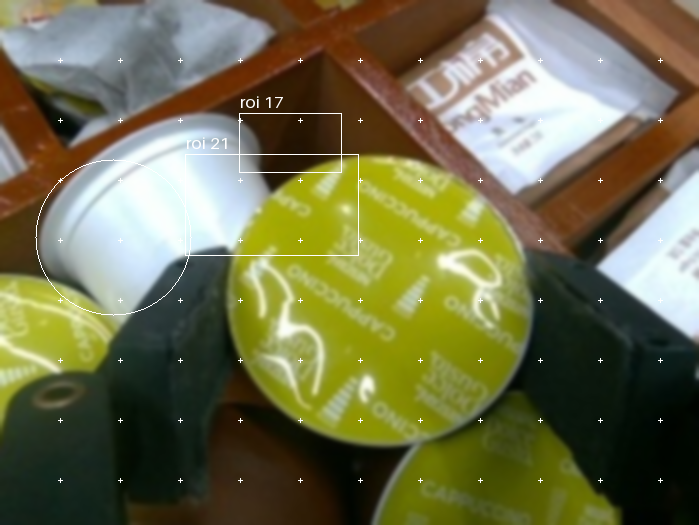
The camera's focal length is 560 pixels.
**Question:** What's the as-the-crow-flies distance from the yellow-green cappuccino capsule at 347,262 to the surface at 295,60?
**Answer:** My estimate is 5 cm.

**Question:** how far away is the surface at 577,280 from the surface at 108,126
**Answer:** Around 10 cm, point to point.

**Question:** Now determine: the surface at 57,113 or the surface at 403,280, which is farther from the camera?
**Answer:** The surface at 57,113 is the more distant one.

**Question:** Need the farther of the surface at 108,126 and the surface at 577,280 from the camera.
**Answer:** the surface at 108,126

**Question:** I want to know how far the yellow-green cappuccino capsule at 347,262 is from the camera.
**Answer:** I'd estimate 10 cm.

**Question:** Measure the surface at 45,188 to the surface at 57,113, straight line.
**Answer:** It's about 3 cm.

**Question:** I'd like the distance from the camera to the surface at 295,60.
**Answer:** The surface at 295,60 sits about 12 cm away.

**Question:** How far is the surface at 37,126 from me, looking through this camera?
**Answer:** About 10 cm from the camera.

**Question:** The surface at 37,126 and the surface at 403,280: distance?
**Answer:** Somewhere around 8 cm.

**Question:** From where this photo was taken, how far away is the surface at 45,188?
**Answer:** The surface at 45,188 sits about 10 cm away.

